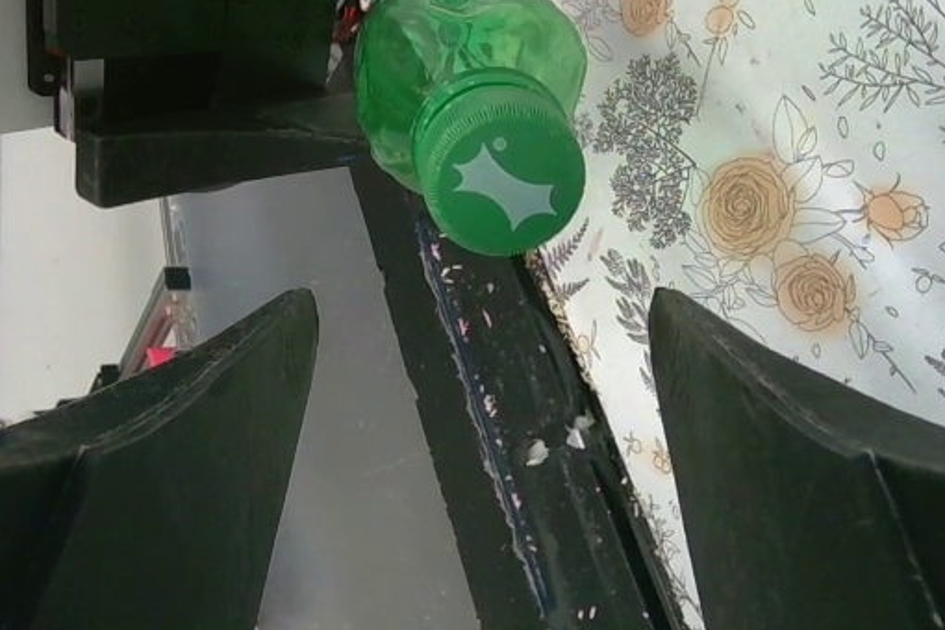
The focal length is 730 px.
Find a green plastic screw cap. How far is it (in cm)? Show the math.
Location: (499, 180)
Edges: (462, 92), (539, 246)
Span in pixels = √((539 - 462)² + (246 - 92)²) = 172 px
Real span ≈ 3.1 cm
Depth = focal length × real span / span in pixels = 730 × 3.1 / 172 = 13.2 cm
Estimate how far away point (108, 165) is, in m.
0.190
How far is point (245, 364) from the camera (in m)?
0.105
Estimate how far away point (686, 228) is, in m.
0.301
